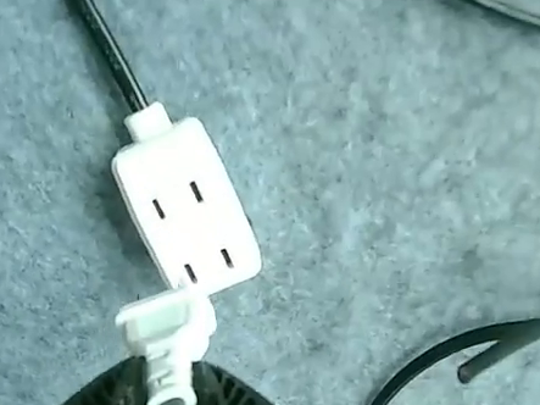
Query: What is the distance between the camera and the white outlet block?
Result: Looks like 15.7 cm.
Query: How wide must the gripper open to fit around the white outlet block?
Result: Looks like 3.1 cm.
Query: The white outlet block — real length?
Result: I'd say 5.7 cm.
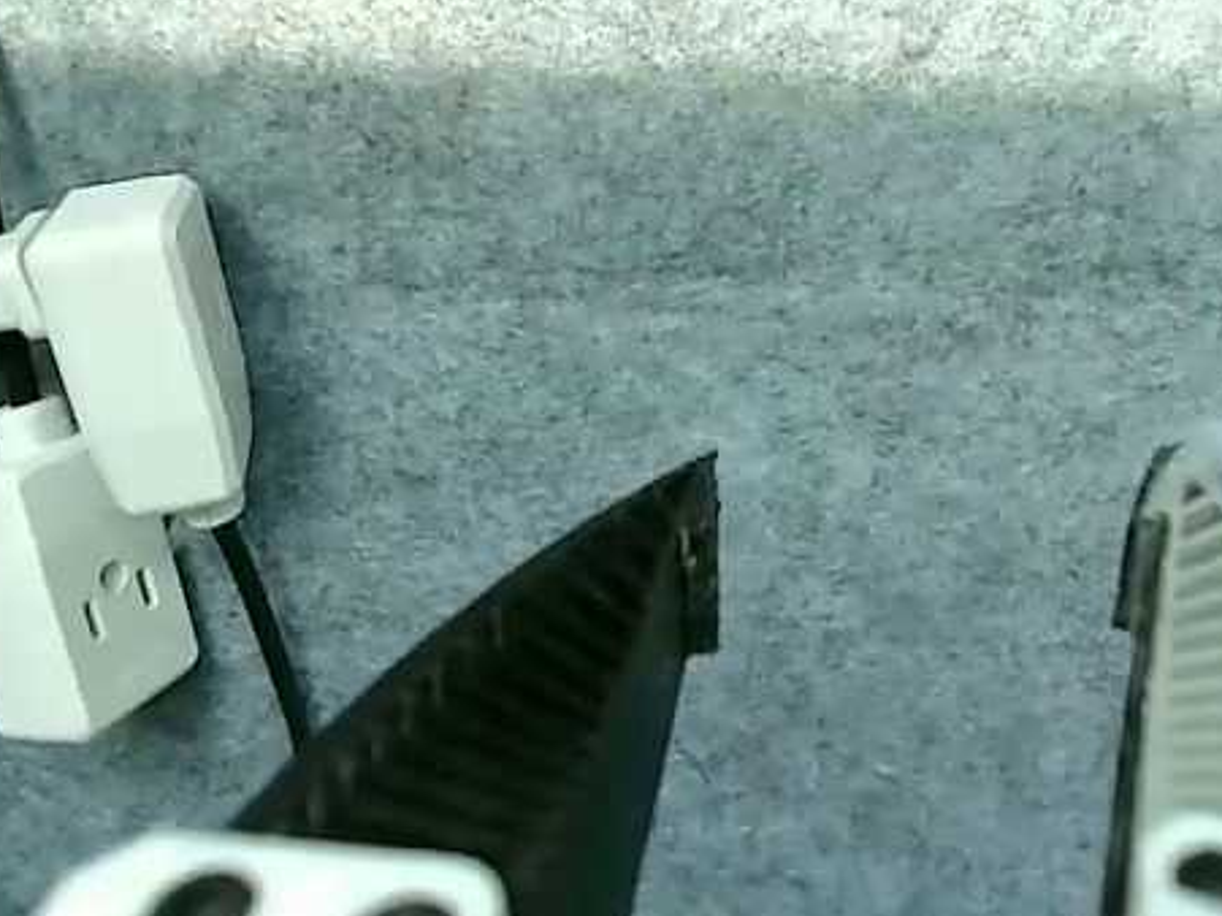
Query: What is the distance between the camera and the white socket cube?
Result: Looks like 19.7 cm.
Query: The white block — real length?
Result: I'd say 5.2 cm.
